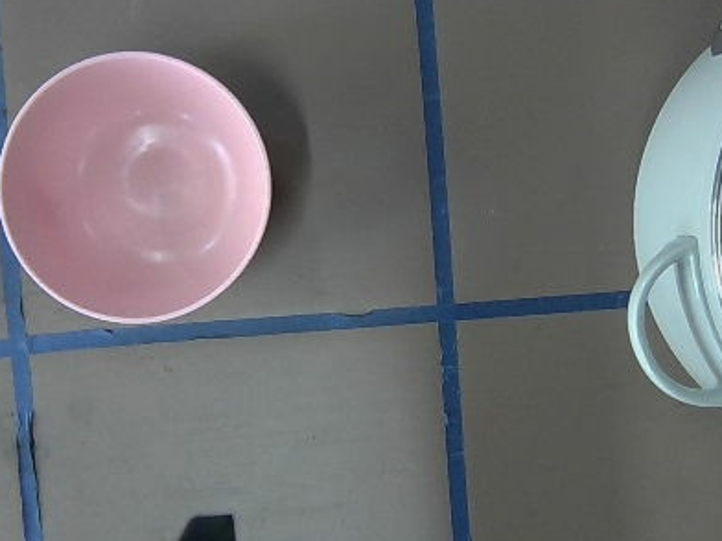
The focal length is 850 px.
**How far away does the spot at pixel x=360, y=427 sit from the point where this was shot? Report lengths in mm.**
487 mm.

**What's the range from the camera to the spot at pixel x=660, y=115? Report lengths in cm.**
45.6 cm.

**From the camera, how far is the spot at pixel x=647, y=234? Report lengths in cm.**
44.3 cm.

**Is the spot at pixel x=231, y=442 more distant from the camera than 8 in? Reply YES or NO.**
YES.

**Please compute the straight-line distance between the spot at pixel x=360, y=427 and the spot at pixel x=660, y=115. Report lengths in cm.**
24.2 cm.

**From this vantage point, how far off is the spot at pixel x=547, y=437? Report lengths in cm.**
48.1 cm.

